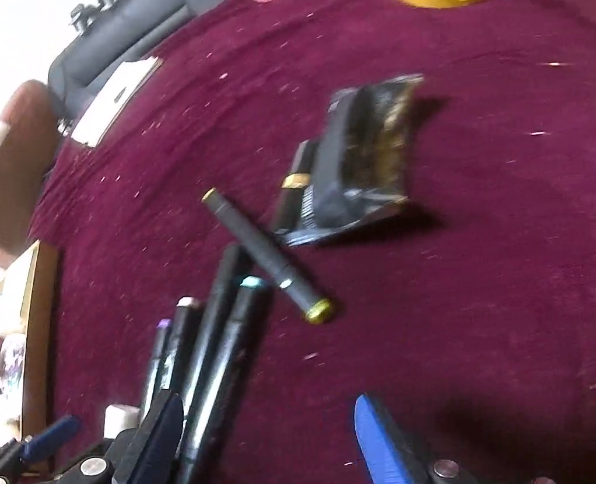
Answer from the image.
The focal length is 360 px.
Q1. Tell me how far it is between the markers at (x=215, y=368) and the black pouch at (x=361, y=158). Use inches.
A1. approx. 5.9 inches

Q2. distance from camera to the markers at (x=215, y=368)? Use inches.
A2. approx. 7.8 inches

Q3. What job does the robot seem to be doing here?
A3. Possibly picking up or sorting markers

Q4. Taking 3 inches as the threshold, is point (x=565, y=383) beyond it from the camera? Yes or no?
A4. yes

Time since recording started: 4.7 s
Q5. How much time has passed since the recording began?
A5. 4.7 seconds have passed since the recording began.

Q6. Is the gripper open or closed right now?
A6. Open

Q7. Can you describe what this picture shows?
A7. Several dark marker-like pens and a shiny black packet lie on a dark red cloth, with gripper fingers visible at the bottom edge.

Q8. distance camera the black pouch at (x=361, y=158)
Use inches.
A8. approx. 7.7 inches

